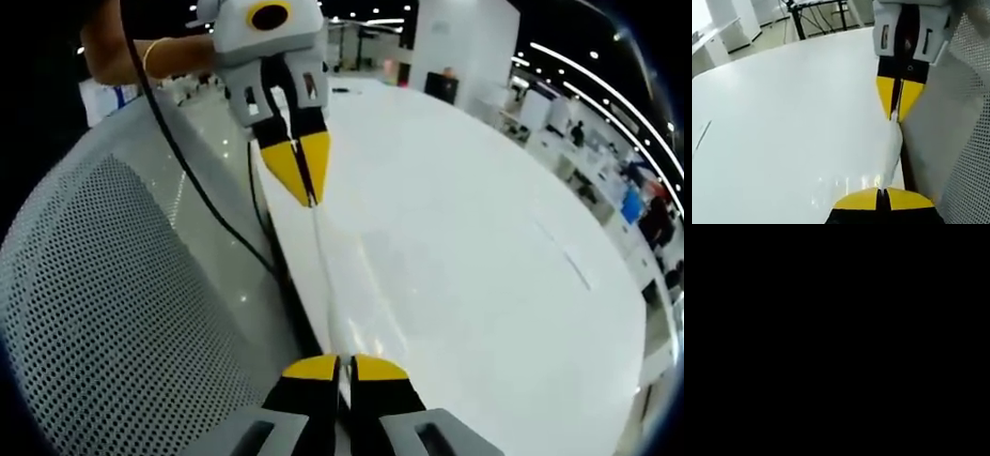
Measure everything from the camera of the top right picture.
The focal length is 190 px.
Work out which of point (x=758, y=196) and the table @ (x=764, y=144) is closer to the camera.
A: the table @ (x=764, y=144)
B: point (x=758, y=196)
B
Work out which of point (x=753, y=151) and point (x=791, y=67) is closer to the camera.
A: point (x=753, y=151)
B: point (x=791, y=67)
A
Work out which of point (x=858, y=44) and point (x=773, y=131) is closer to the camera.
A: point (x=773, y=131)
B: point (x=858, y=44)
A
